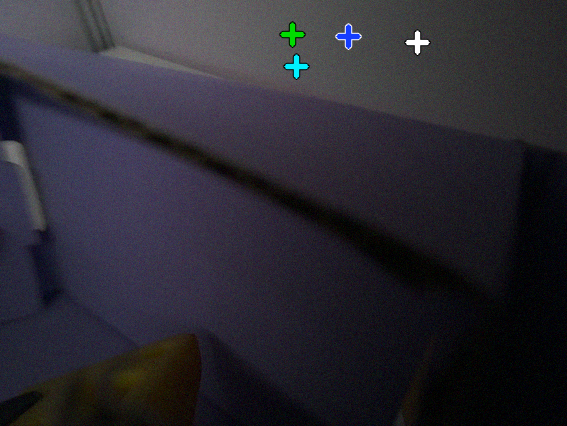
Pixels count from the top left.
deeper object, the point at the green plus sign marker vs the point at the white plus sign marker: The point at the green plus sign marker
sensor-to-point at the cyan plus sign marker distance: 48 cm
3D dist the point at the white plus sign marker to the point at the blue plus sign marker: 8 cm
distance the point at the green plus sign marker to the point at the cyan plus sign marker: 4 cm
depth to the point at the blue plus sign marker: 41 cm
